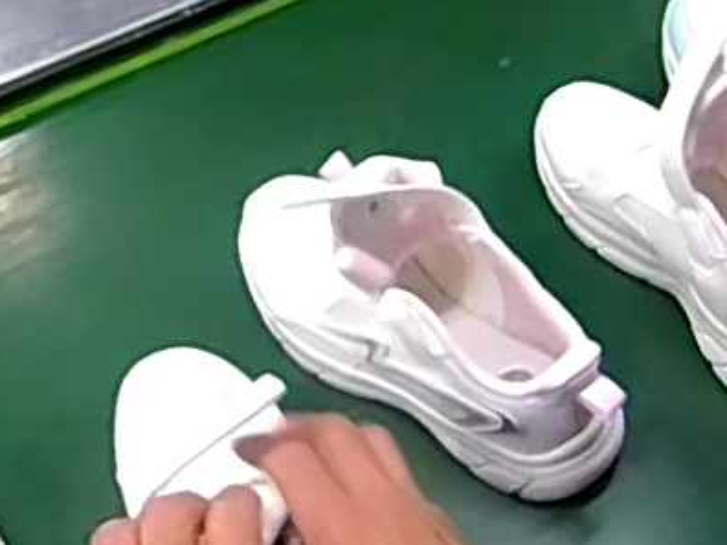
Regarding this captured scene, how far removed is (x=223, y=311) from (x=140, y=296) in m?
0.060

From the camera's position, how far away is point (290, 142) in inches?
32.76

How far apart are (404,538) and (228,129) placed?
0.425 meters

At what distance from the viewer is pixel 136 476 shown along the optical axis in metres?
0.641

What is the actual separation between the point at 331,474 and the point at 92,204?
36.7 centimetres

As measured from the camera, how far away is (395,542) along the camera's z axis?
0.491 m

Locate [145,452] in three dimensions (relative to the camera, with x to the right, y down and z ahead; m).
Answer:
(-0.116, 0.098, 0.649)

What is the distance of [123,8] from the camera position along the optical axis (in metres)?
0.879

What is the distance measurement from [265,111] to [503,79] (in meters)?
0.172

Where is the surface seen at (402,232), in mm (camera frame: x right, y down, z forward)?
(23, -22, 645)

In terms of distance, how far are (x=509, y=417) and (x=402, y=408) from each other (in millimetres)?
89

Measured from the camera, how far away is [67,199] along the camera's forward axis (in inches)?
32.22

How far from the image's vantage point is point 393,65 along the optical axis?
2.824 feet

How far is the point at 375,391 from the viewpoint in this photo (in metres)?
0.681

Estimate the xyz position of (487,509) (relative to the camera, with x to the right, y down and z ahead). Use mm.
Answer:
(73, 138, 670)

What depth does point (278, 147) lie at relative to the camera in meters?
0.830

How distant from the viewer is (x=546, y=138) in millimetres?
758
